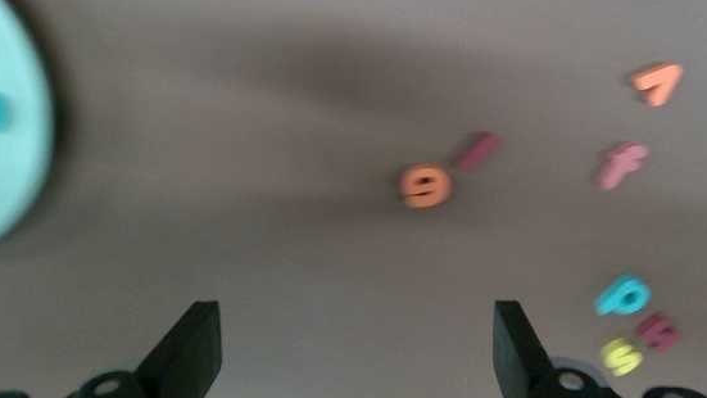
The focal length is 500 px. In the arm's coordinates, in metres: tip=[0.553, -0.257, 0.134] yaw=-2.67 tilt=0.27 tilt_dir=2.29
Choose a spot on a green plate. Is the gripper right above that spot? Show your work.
Green plate: pixel (7, 185)
Spot straight below the gripper: (354, 152)
Error right in the image ≈ -0.188 m
Error up in the image ≈ -0.003 m
Image right, in the arm's axes = (cos(yaw), sin(yaw)) = (cos(-2.67), sin(-2.67)) = (-0.891, -0.454)
Image up, in the arm's axes = (-sin(yaw), cos(yaw)) = (0.454, -0.891)
Move = error right × image right + error up × image up = -0.188 × (-0.891, -0.454) + (-0.003) × (0.454, -0.891) = (0.166, 0.088) m
Goal = tip + move = (0.553, -0.257) + (0.166, 0.088) = (0.719, -0.169) m
Length of the move = √(0.166² + 0.088²) = 0.188 m
Lined up (within 0.02 m)? 0.188 ≥ 0.02, so no
